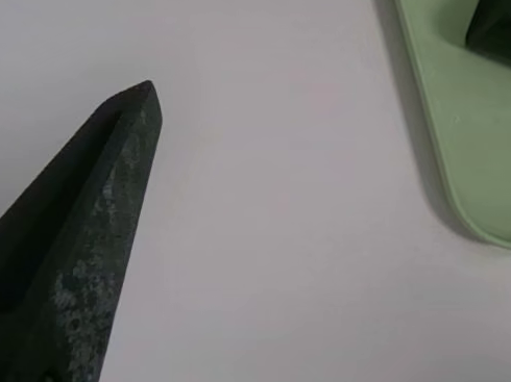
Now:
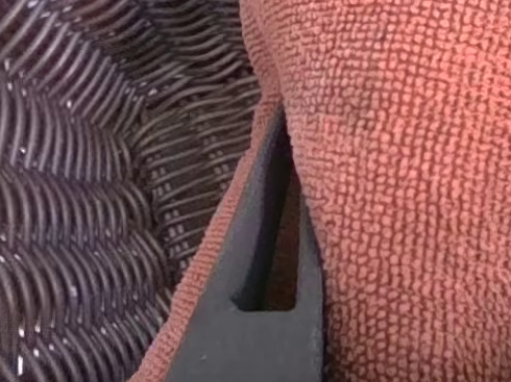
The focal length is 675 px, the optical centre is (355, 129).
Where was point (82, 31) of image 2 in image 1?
out of view
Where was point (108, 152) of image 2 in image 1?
out of view
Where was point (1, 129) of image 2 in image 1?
out of view
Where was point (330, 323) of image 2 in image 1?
on the gripper
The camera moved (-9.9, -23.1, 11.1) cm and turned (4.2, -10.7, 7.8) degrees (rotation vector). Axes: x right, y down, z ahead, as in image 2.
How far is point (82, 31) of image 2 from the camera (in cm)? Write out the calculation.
Match in image 1: out of view, so can't triangulate
Depth: about 19.9 cm
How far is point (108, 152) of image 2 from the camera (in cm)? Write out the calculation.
Match in image 1: out of view, so can't triangulate
Depth: about 22.4 cm
